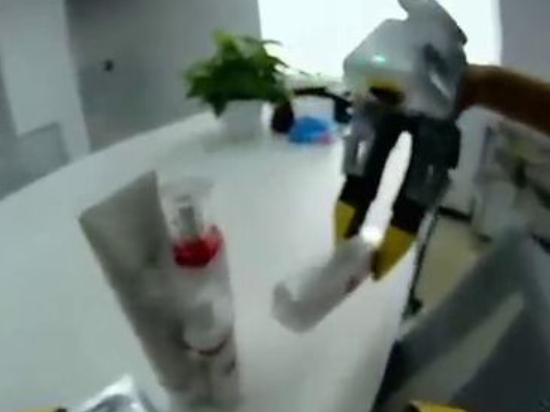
Q1. camera distance: the red collar at 197,253 less than the tall white tube at 134,280?
A1. no

Q2. The spot at 62,223: more than 77 centimeters from the lens or not?
A2. no

Q3. How much distance separates the camera from the small bottle at 216,355? Report lengths in centimeters. Just the number.
A3. 18.5

Q4. Which sits in front relative to the camera, the spot at 129,110 or the potted plant at 239,71?
A4. potted plant at 239,71

